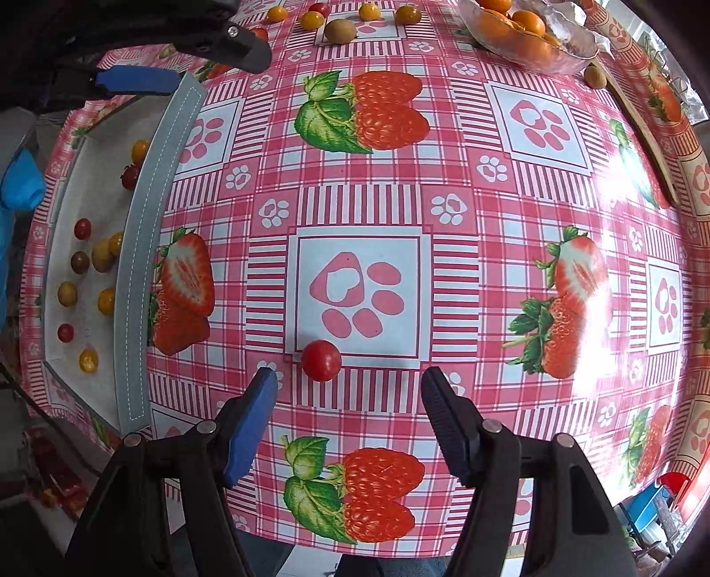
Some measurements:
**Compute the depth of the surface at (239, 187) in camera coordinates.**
About 15.5cm from the camera.

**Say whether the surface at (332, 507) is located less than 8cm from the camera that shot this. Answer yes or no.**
No

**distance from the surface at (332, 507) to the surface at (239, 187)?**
Roughly 21.3cm in a straight line.

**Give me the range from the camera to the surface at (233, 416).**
Roughly 8.0cm from the viewpoint.

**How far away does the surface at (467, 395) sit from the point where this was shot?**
Its depth is about 13.0cm.

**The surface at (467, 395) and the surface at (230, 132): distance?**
Roughly 23.2cm in a straight line.

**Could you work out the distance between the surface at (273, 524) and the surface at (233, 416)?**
It comes to 13.2cm.

